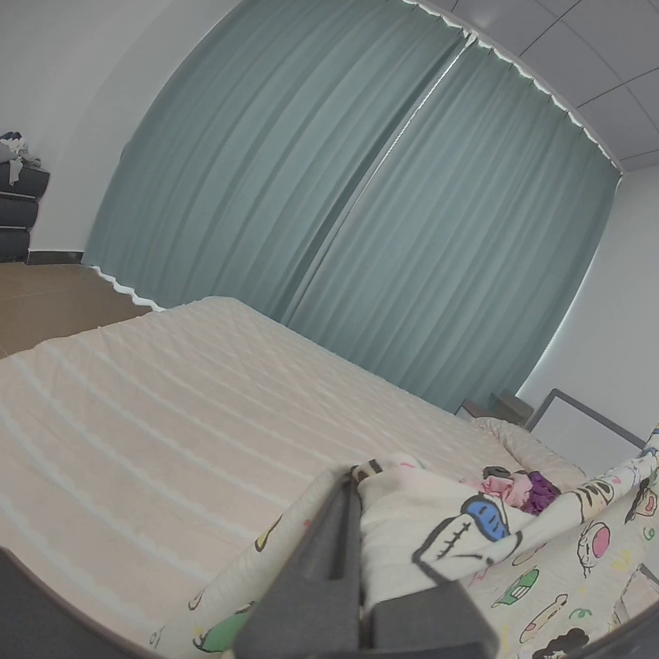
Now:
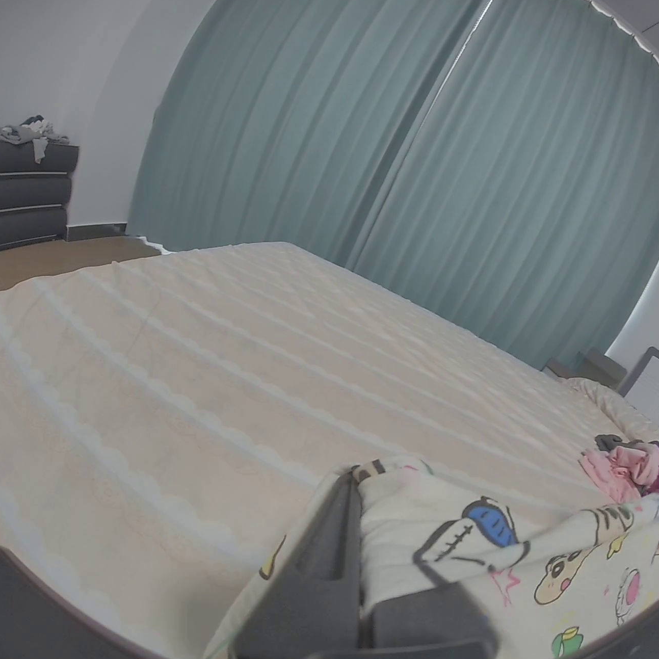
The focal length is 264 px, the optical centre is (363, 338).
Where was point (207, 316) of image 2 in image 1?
[176, 382]
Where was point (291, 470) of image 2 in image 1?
[234, 481]
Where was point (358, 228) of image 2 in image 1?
[296, 284]
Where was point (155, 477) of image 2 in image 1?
[165, 482]
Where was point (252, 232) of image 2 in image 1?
[201, 277]
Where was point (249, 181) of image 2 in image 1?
[203, 230]
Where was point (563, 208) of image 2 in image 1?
[477, 272]
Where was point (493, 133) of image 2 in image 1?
[420, 207]
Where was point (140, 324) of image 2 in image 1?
[135, 390]
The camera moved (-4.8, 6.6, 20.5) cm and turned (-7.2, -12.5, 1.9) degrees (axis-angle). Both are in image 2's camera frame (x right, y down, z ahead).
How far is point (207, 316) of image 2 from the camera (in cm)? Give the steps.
Match in image 1: (176, 382)
Lens distortion: too large to triangulate
Estimated depth ~ 33.4 cm
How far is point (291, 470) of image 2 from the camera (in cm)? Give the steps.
Match in image 1: (234, 481)
Lens distortion: too large to triangulate
Estimated depth ~ 19.3 cm
